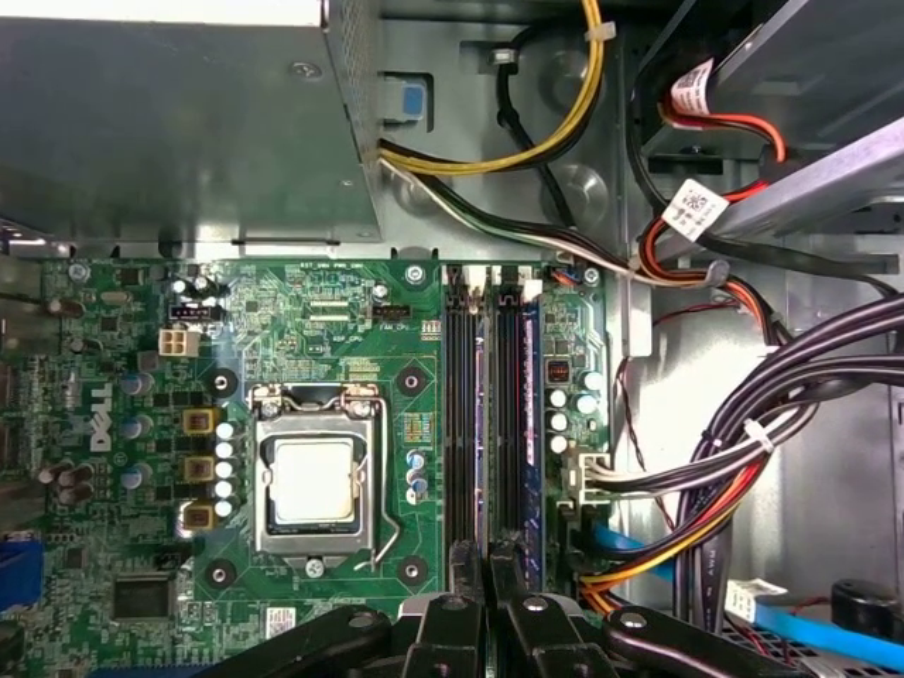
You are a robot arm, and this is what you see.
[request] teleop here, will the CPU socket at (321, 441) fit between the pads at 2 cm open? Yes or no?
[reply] no
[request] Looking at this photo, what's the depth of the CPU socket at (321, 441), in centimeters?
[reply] 21.9 cm
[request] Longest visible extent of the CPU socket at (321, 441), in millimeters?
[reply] 67 mm
